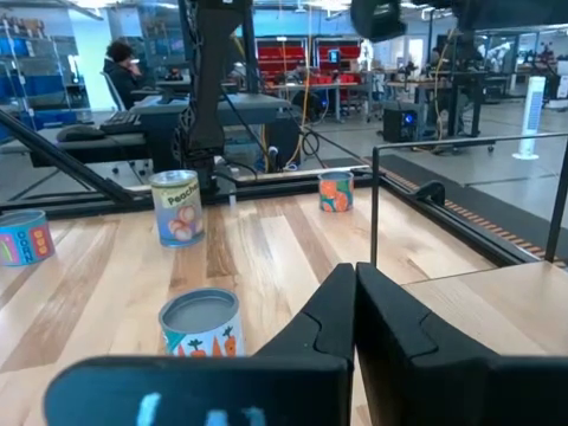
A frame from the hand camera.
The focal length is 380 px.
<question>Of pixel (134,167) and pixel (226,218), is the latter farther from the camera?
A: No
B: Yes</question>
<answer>A</answer>
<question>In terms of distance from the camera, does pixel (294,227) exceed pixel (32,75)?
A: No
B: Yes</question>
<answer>A</answer>
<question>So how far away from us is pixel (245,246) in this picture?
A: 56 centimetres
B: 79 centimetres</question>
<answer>A</answer>
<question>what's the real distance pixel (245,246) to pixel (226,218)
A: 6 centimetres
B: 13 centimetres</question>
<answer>B</answer>
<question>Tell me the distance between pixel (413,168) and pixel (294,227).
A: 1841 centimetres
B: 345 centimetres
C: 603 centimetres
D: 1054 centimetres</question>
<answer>B</answer>
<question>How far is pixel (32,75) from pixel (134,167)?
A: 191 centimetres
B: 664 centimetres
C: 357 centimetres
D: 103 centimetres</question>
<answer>C</answer>
